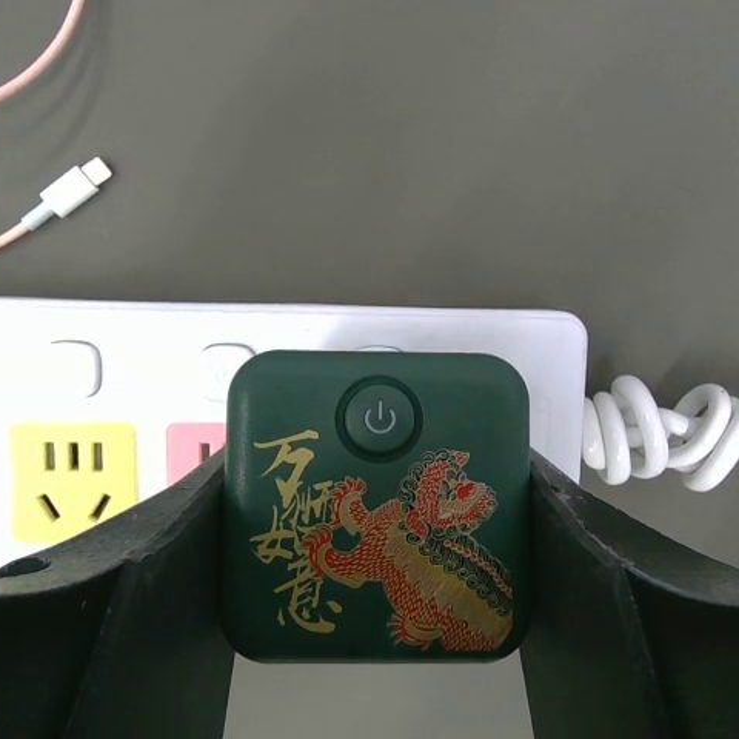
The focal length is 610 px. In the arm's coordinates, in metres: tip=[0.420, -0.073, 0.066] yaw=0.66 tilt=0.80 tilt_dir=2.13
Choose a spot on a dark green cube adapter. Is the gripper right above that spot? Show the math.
Dark green cube adapter: pixel (376, 524)
Going straight down, the gripper lands at: (380, 456)
Offset right in the picture ~ -0.005 m
Offset up in the picture ~ -0.002 m
Picture right, in the arm's axes = (cos(yaw), sin(yaw)) = (cos(0.66), sin(0.66)) = (0.790, 0.613)
Picture up, in the arm's axes = (-sin(yaw), cos(yaw)) = (-0.613, 0.790)
Move = offset right * picture right + offset up * picture up = -0.005 * (0.790, 0.613) + (-0.002) * (-0.613, 0.790) = (-0.003, -0.005) m
Goal = tip + move = (0.420, -0.073) + (-0.003, -0.005) = (0.417, -0.078) m
Distance to move = sqrt((-0.003)**2 + (-0.005)**2) = 0.006 m
Lined up (within 0.02 m)? 0.006 < 0.02, so yes
